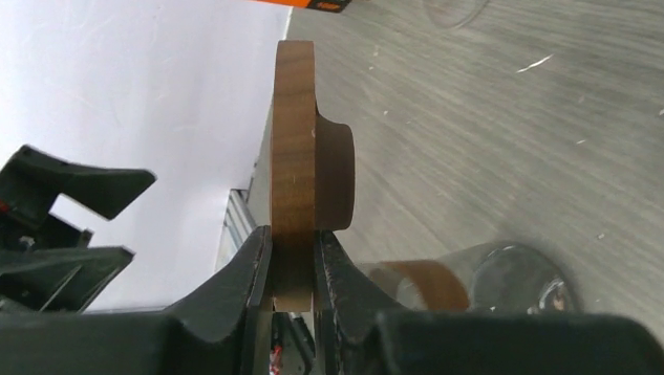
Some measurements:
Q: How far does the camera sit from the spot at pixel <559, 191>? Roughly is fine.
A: Roughly 279mm.
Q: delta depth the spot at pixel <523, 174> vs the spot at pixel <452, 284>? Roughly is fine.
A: About 59mm further away.
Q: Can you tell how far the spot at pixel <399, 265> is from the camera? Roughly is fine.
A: Somewhere near 252mm.
